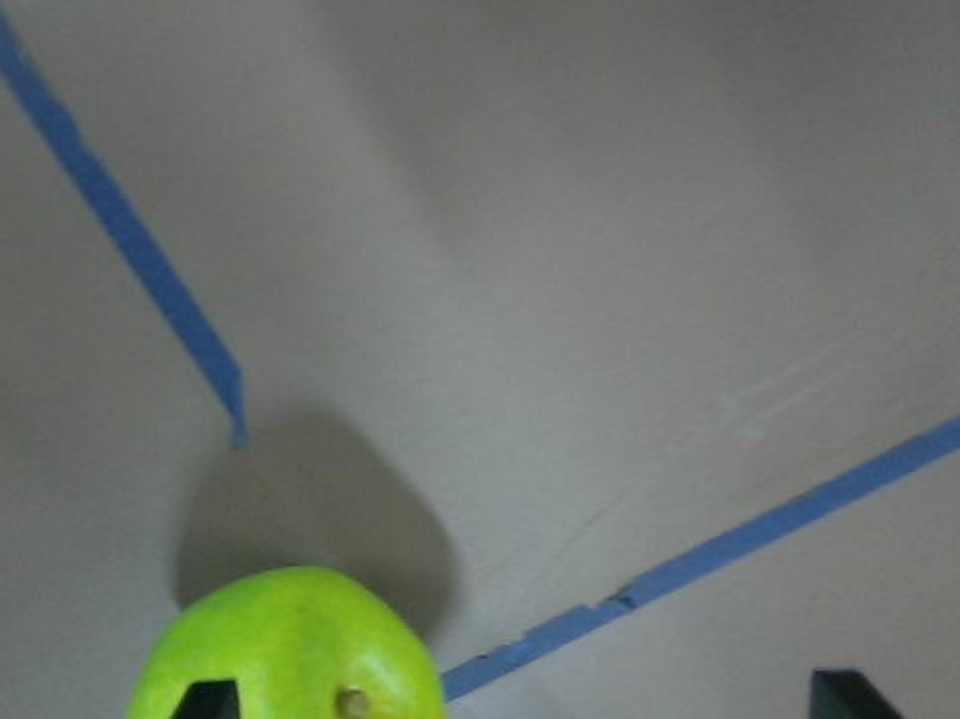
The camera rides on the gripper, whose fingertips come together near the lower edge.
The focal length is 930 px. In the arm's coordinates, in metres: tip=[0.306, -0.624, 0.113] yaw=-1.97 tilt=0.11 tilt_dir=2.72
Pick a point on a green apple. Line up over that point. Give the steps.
Green apple: pixel (336, 681)
Where the gripper would land: (492, 478)
Gap right in the picture ≈ -0.041 m
Gap up in the picture ≈ -0.032 m
Picture right, in the arm's axes = (cos(yaw), sin(yaw)) = (cos(-1.97), sin(-1.97)) = (-0.389, -0.921)
Picture up, in the arm's axes = (-sin(yaw), cos(yaw)) = (0.921, -0.389)
Move = gap right * picture right + gap up * picture up = -0.041 * (-0.389, -0.921) + (-0.032) * (0.921, -0.389) = (-0.014, 0.050) m
Target = tip + move = (0.306, -0.624) + (-0.014, 0.050) = (0.292, -0.574) m
Distance to move = sqrt((-0.014)^2 + 0.050^2) = 0.052 m
Lined up already (within 0.02 m)? 0.052 >= 0.02, so no
